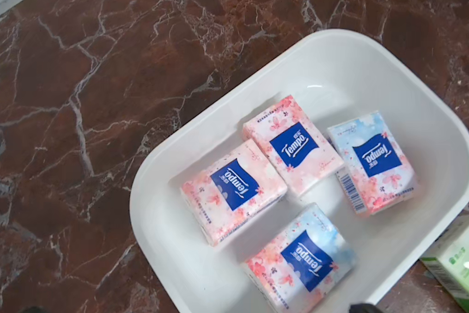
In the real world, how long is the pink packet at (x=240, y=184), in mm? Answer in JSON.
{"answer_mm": 74}
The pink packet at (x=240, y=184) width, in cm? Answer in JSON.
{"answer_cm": 5.0}
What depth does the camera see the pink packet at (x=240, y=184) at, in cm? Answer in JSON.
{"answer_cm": 25.4}
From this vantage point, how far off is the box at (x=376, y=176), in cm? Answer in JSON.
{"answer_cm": 25.6}
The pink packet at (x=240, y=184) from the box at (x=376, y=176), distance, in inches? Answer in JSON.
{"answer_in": 4.4}
